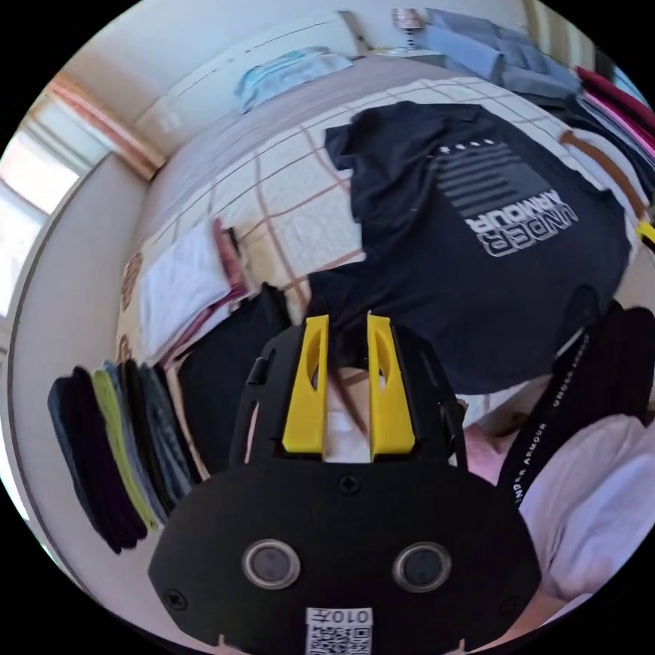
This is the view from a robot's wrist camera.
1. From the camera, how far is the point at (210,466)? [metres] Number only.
0.301
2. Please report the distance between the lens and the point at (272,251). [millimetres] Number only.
415
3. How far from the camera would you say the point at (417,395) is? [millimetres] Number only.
74
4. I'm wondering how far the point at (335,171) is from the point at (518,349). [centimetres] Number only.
51.8
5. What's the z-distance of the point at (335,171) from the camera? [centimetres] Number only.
42.3
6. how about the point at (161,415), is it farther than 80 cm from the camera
No.
